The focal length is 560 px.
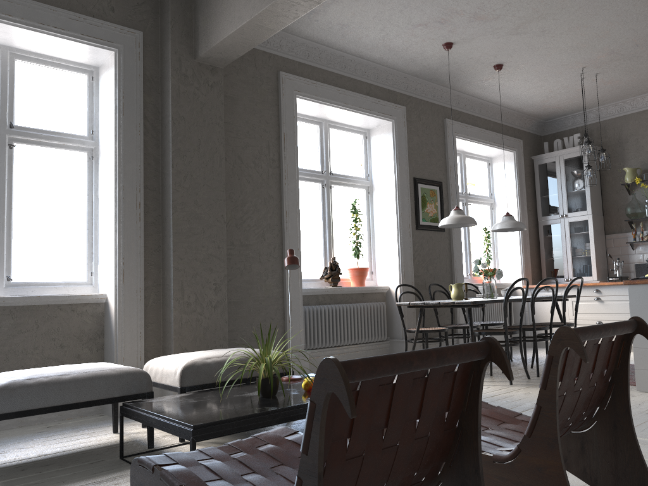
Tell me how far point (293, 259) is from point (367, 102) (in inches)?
123

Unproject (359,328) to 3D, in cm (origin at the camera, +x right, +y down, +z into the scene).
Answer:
(12, 90, 592)

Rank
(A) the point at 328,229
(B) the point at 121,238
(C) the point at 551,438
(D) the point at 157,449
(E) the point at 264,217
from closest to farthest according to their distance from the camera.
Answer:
(C) the point at 551,438
(D) the point at 157,449
(B) the point at 121,238
(E) the point at 264,217
(A) the point at 328,229

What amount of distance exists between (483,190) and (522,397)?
10.7m

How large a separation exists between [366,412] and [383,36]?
4.90 m

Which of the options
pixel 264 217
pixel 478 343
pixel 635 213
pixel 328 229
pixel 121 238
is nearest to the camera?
pixel 478 343

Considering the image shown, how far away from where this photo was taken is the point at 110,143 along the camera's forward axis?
171 inches

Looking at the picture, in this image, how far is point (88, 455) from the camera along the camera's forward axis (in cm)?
306

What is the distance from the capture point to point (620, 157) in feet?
25.4

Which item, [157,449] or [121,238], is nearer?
[157,449]

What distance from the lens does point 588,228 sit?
7643 millimetres

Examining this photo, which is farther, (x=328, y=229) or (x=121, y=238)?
(x=328, y=229)

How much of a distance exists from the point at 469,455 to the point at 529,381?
12.7 ft

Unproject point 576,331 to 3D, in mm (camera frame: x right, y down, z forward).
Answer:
(653, 254, 1600)

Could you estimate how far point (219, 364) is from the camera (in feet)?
11.5

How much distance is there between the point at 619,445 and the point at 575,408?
0.85 ft

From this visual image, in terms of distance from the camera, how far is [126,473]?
272cm

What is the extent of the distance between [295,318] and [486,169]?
438 cm

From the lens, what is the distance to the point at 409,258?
249 inches

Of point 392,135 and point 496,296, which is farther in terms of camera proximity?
point 392,135

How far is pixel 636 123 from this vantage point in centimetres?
761

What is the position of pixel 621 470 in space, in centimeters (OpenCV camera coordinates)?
(93, 77, 191)

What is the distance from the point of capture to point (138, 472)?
1.62 metres
